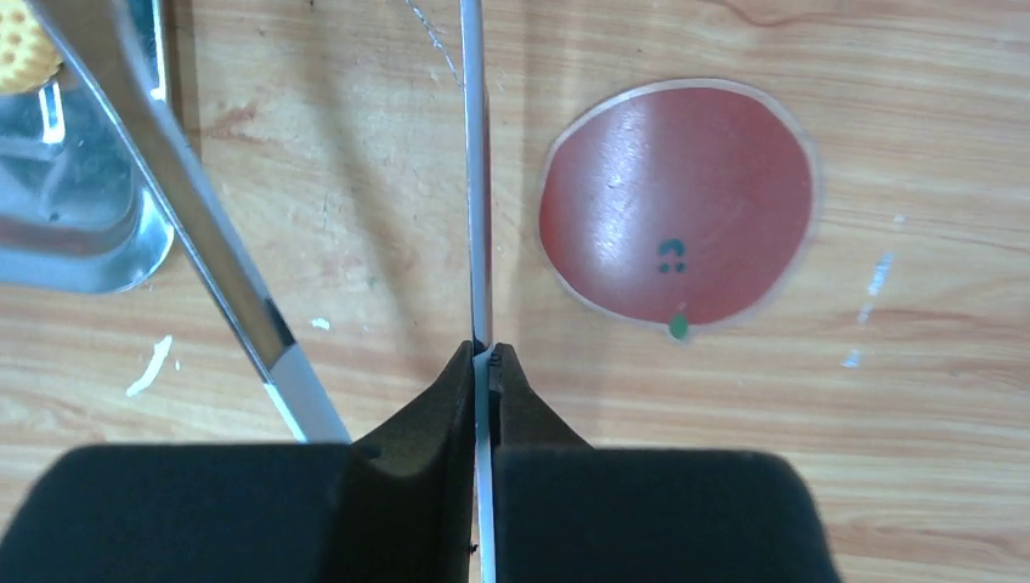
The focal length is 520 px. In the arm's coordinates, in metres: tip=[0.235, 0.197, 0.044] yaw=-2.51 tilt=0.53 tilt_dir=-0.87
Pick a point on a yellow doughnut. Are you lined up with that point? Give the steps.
Yellow doughnut: pixel (30, 57)
Going straight down, the gripper lands at: (498, 311)
Offset right in the image: about -0.129 m
Offset up in the image: about 0.081 m
Image right, in the arm's axes = (cos(yaw), sin(yaw)) = (cos(-2.51), sin(-2.51)) = (-0.807, -0.590)
Image up, in the arm's axes = (-sin(yaw), cos(yaw)) = (0.590, -0.807)
Move = offset right * image right + offset up * image up = -0.129 * (-0.807, -0.590) + 0.081 * (0.590, -0.807) = (0.152, 0.011) m
Target = tip + move = (0.235, 0.197) + (0.152, 0.011) = (0.387, 0.208) m
Distance to move = sqrt(0.152^2 + 0.011^2) = 0.152 m
Lined up (within 0.02 m)? 0.152 >= 0.02, so no
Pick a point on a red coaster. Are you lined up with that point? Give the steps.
Red coaster: pixel (677, 205)
Going straight down, the gripper lands at: (498, 311)
Offset right in the image: about 0.058 m
Offset up in the image: about 0.038 m
Image right, in the arm's axes = (cos(yaw), sin(yaw)) = (cos(-2.51), sin(-2.51)) = (-0.807, -0.590)
Image up, in the arm's axes = (-sin(yaw), cos(yaw)) = (0.590, -0.807)
Move = offset right * image right + offset up * image up = 0.058 * (-0.807, -0.590) + 0.038 * (0.590, -0.807) = (-0.024, -0.065) m
Target = tip + move = (0.235, 0.197) + (-0.024, -0.065) = (0.211, 0.132) m
Distance to move = sqrt((-0.024)^2 + (-0.065)^2) = 0.069 m
Lined up (within 0.02 m)? 0.069 >= 0.02, so no
